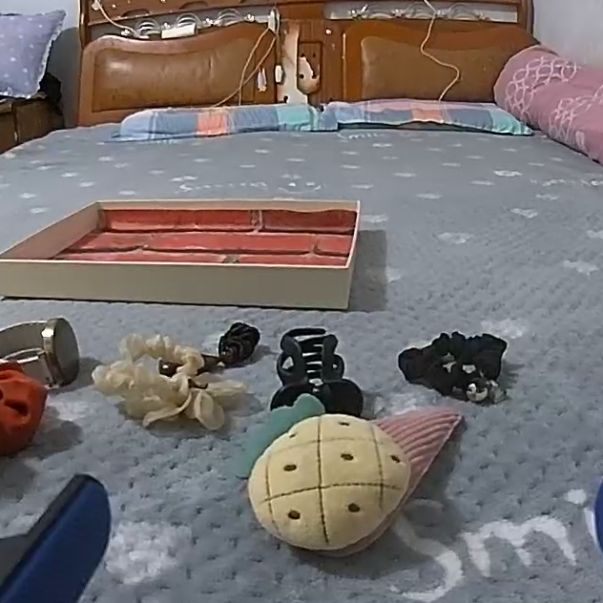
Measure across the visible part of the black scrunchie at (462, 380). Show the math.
True size ≈ 6.2 cm
Opposite edges: (398, 359), (501, 370)
Size in pixels = √((501 − 398)² + (370 − 359)²) = 104 px
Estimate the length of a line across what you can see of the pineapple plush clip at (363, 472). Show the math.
True size ≈ 5.3 cm
Opposite edges: (294, 425), (405, 501)
Size in pixels = √((405 − 294)² + (501 − 425)²) = 135 px
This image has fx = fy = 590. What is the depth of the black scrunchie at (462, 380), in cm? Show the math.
Depth = focal length × true size / size in pixels = 590 × 6.2 / 104 = 35.2 cm
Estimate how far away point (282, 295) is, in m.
0.470
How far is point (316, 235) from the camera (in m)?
0.648
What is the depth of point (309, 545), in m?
0.203
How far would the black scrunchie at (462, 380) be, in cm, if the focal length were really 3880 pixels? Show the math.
Depth = focal length × true size / size in pixels = 3880 × 6.2 / 104 = 231.3 cm
